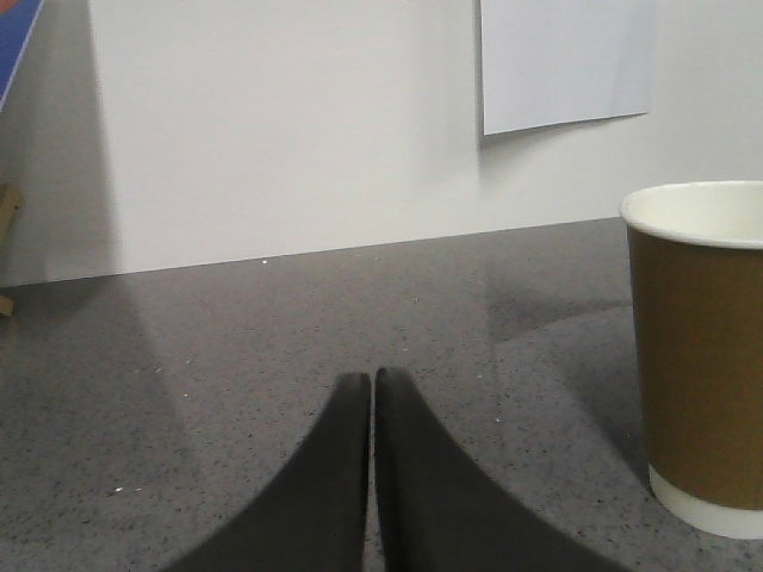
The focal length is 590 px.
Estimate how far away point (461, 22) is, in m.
0.615
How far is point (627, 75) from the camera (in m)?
0.629
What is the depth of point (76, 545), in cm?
26.0
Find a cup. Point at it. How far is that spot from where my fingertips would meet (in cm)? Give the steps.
Where the fingertips would meet: at (373, 403), depth: about 12.0 cm
Cup: at (700, 356), depth: about 21.7 cm
Ahead = object depth - fingertip depth = 21.7 - 12.0 = 9.7 cm
Right of the fingertips: about 11.9 cm
Down from the fingertips: about 0.7 cm
Total distance = sqrt(ahead^2 + right^2 + down^2) = sqrt(9.7^2 + 11.9^2 + 0.7^2) = 15.4 cm
